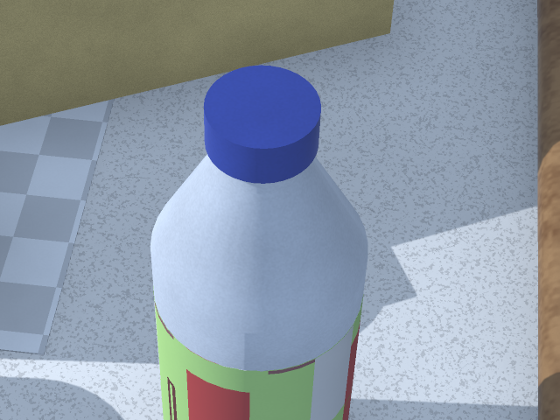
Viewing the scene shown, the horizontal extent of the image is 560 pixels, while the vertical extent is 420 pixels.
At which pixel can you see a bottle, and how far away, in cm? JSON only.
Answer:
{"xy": [258, 263], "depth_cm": 35.2}

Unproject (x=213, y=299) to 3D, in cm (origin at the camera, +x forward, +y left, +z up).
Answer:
(35.9, 1.8, -2.4)

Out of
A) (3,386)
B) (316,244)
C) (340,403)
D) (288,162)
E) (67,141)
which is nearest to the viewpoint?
(288,162)

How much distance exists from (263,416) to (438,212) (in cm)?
19.1

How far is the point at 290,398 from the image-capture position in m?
0.388

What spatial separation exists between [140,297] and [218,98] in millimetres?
202

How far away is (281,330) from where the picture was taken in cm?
36.0

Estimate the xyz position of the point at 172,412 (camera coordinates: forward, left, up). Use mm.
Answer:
(417, 34, -64)

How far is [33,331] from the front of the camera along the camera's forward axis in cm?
51.3

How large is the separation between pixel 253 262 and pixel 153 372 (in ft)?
0.538

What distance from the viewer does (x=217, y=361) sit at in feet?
1.228

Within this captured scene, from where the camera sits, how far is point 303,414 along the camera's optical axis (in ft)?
1.304

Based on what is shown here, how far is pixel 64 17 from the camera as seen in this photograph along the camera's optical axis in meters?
0.552

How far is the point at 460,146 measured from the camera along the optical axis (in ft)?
1.916

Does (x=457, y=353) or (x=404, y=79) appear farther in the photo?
(x=404, y=79)

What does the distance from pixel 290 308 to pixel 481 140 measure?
25.1 cm

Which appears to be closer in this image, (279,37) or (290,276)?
(290,276)

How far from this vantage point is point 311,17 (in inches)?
23.77
